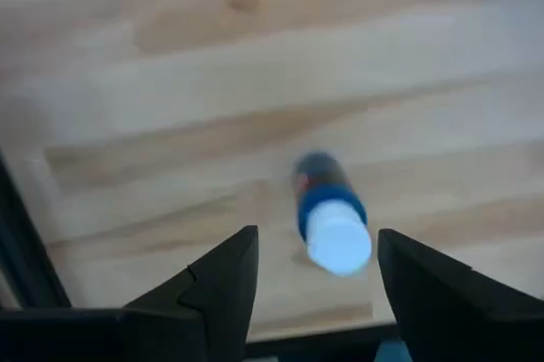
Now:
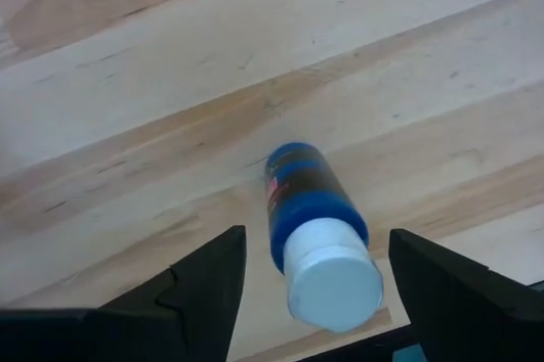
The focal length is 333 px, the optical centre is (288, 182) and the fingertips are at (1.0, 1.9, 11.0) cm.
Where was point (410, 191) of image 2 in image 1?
[403, 209]
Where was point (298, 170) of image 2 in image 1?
[322, 171]
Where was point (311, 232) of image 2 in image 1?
[327, 208]
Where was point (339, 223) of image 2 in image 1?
[347, 206]
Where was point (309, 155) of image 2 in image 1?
[330, 163]
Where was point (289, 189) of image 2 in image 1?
[312, 182]
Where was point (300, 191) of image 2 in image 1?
[321, 184]
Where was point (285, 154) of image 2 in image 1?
[311, 160]
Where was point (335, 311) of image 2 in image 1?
[336, 258]
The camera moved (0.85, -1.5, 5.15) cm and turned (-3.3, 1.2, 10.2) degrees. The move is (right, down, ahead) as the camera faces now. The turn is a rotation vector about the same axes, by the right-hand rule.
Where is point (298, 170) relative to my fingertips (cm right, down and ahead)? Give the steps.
In image 1: (322, 171)
Lens distortion: small
Without the rotation = (322, 171) rotated by (3.3, -1.2, -10.2) degrees = (311, 147)
Parallax in y = 147 - 170 = -23 px
Pixels from centre = 147 - 182 = -35 px
Depth = (focal length × move down - pixels from centre × move ahead) / parallax = (333 × (-1.5) - (-35) × 5.15) / (-23) = (-499.5 - (-180.25)) / (-23) = -319.25 / (-23) = 13.9 cm
Right of the camera = (x - centre x) × depth / focal length = (298 - 288) × 13.9 / 333 = 0.4 cm
Down from the camera = (y - centre y) × depth / focal length = (170 - 182) × 13.9 / 333 = -0.5 cm
From the fingertips = (right, down, depth) - fingertips = (0.4, -0.5, 13.9) - (1.0, 1.9, 11.0) = (-0.6, -2.4, 2.9) cm
Between the fingers? no
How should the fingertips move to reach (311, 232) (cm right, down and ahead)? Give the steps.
In image 1: (327, 208)
Lens distortion: small
Without the rotation = (327, 208) rotated by (3.3, -1.2, -10.2) degrees = (322, 182)
Parallax in y = 182 - 232 = -50 px
Pixels from centre = 182 - 182 = 0 px
Depth = (focal length × move down - pixels from centre × move ahead) / parallax = (333 × (-1.5) - 0 × 5.15) / (-50) = (-499.5 - 0) / (-50) = -499.5 / (-50) = 10.0 cm
Right of the camera = (x - centre x) × depth / focal length = (311 - 288) × 10.0 / 333 = 0.7 cm
Down from the camera = (y - centre y) × depth / focal length = (232 - 182) × 10.0 / 333 = 1.5 cm
From the fingertips = (right, down, depth) - fingertips = (0.7, 1.5, 10.0) - (1.0, 1.9, 11.0) = (-0.3, -0.4, -1.0) cm
Between the fingers? yes
